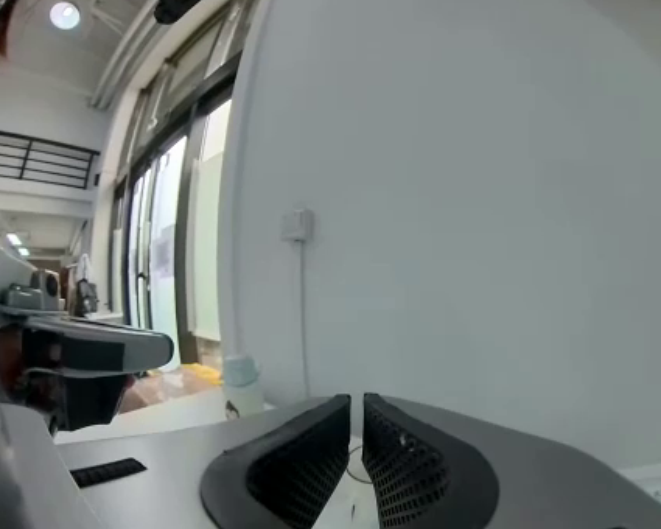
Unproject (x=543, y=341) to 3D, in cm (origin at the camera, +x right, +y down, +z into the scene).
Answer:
(42.4, 14.9, 34.6)

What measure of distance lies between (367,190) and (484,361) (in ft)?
1.576

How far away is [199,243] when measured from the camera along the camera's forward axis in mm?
1544

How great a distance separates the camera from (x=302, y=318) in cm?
64.9

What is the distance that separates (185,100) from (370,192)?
225.6 centimetres

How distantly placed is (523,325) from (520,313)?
2.7cm

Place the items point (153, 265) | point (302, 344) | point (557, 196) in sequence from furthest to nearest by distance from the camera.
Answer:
point (153, 265), point (302, 344), point (557, 196)

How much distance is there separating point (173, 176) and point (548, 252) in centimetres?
247.7

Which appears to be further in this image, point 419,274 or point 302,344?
point 302,344

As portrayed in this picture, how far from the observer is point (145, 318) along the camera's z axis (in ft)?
6.442

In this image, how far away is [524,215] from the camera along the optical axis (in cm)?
38.6

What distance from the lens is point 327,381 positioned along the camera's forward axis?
0.597 meters

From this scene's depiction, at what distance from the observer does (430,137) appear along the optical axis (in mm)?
498

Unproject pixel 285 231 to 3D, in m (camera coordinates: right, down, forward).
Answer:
(-0.129, -0.096, 0.670)

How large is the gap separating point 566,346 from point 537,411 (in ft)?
0.505

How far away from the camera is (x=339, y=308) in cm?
59.3

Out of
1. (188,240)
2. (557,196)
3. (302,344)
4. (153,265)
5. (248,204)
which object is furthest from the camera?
(153,265)

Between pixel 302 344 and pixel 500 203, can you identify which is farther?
pixel 302 344

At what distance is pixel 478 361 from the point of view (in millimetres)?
411

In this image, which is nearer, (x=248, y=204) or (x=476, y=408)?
(x=476, y=408)

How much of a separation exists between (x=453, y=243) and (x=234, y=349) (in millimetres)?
757

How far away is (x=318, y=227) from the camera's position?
0.643 m

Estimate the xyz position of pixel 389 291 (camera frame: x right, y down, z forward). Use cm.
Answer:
(13.7, 6.3, 52.8)
